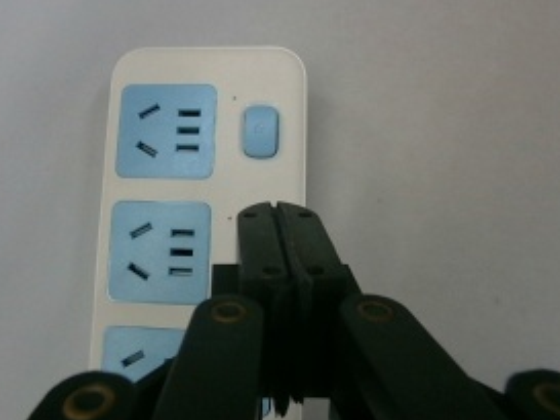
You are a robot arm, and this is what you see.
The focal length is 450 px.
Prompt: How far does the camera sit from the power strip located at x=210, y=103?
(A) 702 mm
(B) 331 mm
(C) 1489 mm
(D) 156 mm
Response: (D) 156 mm

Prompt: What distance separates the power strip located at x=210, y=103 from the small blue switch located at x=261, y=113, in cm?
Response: 1.8 cm

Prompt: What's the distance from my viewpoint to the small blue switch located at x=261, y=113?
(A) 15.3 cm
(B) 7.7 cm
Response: (A) 15.3 cm

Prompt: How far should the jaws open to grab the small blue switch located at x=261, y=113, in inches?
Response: 0.4 in

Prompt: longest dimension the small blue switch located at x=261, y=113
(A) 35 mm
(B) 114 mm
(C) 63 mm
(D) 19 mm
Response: (D) 19 mm

